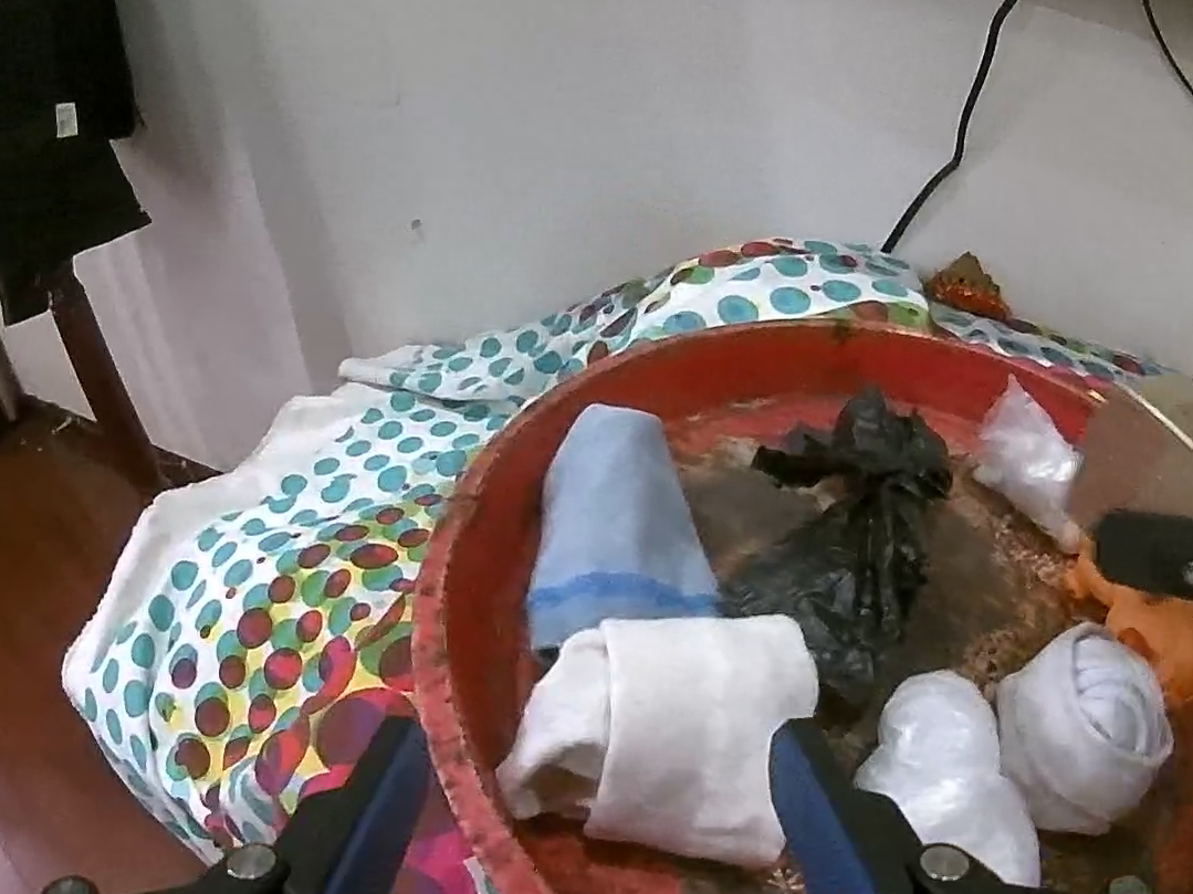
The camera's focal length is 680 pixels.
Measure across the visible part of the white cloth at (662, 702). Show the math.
Actual span ≈ 5.4 cm
Endpoints: (636, 842), (679, 619)
Span in the image = √((679 - 636)² + (842 - 619)²) = 227 px
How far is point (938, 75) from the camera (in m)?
0.329
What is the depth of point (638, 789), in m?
0.141
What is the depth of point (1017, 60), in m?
0.293
